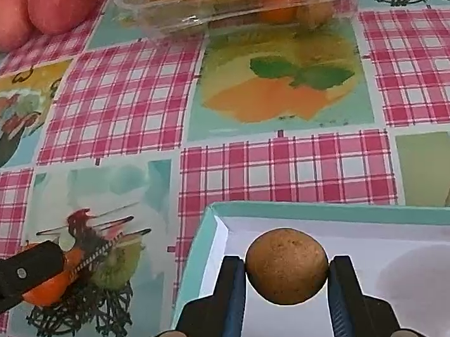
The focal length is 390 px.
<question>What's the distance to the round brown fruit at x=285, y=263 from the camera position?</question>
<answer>11.8 centimeters</answer>
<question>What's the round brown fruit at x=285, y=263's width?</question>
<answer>2.6 centimeters</answer>
